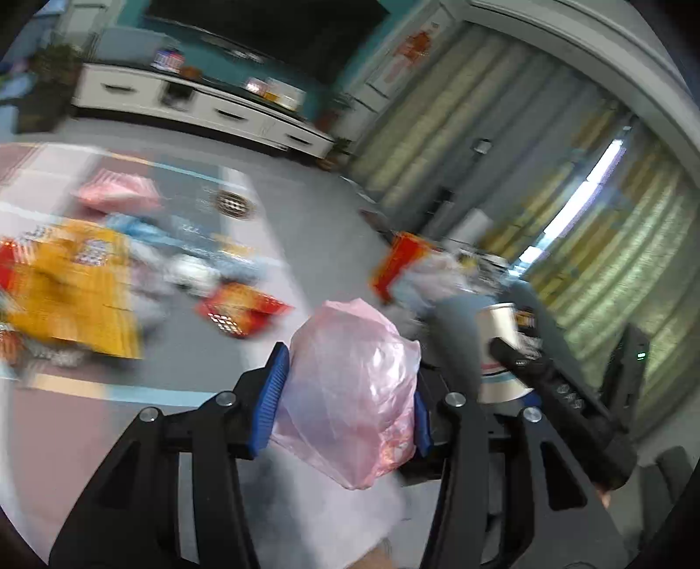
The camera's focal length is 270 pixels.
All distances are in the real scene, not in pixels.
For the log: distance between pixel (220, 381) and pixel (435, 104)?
That's roughly 2.71 metres.
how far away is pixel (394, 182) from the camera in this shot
Depth: 2.38 metres.
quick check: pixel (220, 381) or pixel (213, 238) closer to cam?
Pixel (220, 381).
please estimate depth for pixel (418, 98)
Somewhere near 2.13 metres.
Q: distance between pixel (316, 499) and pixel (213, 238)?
It comes to 0.36 metres.
